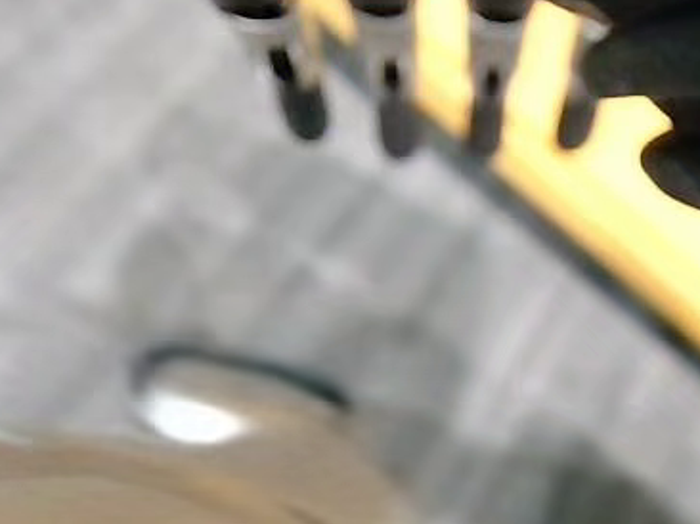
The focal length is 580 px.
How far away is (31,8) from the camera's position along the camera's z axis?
53.3cm

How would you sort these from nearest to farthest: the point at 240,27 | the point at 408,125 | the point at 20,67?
1. the point at 240,27
2. the point at 408,125
3. the point at 20,67

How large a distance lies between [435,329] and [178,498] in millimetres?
424

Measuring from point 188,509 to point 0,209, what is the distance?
43.9 centimetres

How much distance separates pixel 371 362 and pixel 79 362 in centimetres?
24.3

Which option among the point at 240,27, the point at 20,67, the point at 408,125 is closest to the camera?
the point at 240,27

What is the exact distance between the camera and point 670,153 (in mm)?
71

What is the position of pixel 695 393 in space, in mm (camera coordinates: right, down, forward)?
(387, 147, 610)

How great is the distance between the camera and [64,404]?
49.5cm

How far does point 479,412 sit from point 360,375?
0.412 feet

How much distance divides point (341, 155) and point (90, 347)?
0.895 ft

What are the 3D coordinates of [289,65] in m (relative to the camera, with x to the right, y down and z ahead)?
(-0.014, -0.047, 0.141)

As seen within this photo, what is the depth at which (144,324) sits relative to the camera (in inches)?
20.19

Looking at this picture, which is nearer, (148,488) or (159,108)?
(148,488)

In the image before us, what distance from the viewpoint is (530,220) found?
59.3 cm

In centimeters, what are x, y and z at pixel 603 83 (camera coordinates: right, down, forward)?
(3.3, -2.3, 7.2)

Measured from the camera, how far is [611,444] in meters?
0.583

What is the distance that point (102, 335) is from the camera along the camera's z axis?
50.6 cm

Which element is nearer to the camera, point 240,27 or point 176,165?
point 240,27

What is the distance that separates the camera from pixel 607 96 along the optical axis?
7.5cm

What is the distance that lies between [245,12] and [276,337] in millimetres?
433

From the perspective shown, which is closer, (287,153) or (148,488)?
(148,488)

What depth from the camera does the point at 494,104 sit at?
15.8cm
